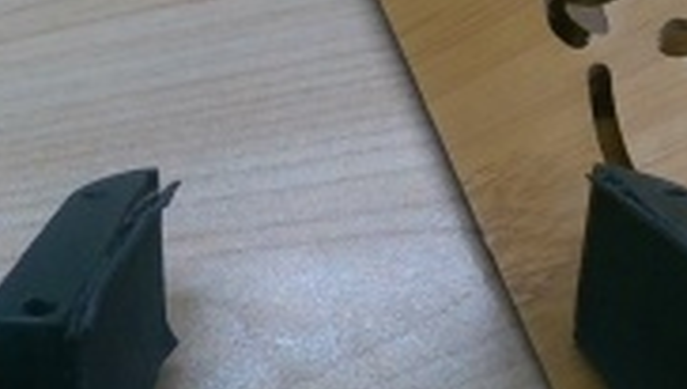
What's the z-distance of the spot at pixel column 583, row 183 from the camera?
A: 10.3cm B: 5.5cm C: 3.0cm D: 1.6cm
A
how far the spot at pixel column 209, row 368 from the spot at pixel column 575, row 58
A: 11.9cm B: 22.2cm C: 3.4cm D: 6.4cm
D
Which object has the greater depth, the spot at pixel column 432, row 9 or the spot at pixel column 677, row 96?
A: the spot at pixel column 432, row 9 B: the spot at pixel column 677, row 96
A
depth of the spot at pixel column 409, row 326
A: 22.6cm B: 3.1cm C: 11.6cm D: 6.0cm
C
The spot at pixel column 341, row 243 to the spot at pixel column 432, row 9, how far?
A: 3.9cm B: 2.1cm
A
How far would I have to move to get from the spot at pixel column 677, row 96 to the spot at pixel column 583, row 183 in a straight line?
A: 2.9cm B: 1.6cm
B
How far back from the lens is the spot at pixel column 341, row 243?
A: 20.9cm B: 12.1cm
B
